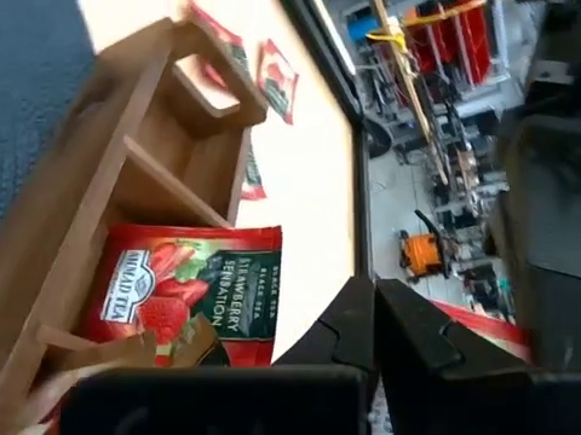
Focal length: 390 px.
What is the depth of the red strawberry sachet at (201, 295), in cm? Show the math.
Actual size ≈ 7.7 cm
Edges: (94, 294), (277, 297)
Size in pixels = √((277 − 94)² + (297 − 294)²) = 183 px
Depth = focal length × actual size / size in pixels = 390 × 7.7 / 183 = 16.4 cm
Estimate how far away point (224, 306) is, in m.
0.159
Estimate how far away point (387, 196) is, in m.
3.864
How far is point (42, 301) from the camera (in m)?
0.117
